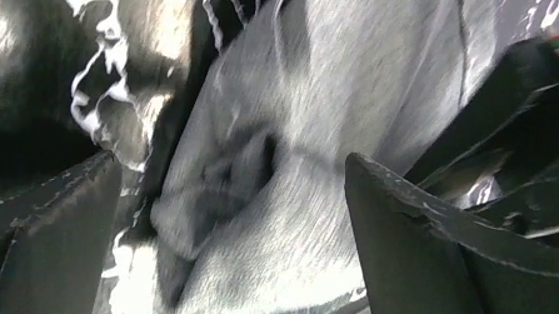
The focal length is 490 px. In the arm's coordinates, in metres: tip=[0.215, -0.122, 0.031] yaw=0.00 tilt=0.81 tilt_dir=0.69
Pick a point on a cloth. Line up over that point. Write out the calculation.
Cloth: at (367, 51)
Where the gripper would land: (188, 137)
Gap right in the picture ~ 0.089 m
Gap up in the picture ~ 0.016 m
Picture right, in the arm's axes = (cos(yaw), sin(yaw)) = (cos(0.00), sin(0.00)) = (1.000, 0.000)
Picture up, in the arm's axes = (-sin(yaw), cos(yaw)) = (0.000, 1.000)
Move = gap right * picture right + gap up * picture up = 0.089 * (1.000, 0.000) + 0.016 * (0.000, 1.000) = (0.089, 0.016) m
New position = tip + move = (0.215, -0.122) + (0.089, 0.016) = (0.304, -0.106) m
Distance to move = sqrt(0.089**2 + 0.016**2) = 0.090 m
Lined up before moving (within 0.02 m)? 0.090 >= 0.02, so no
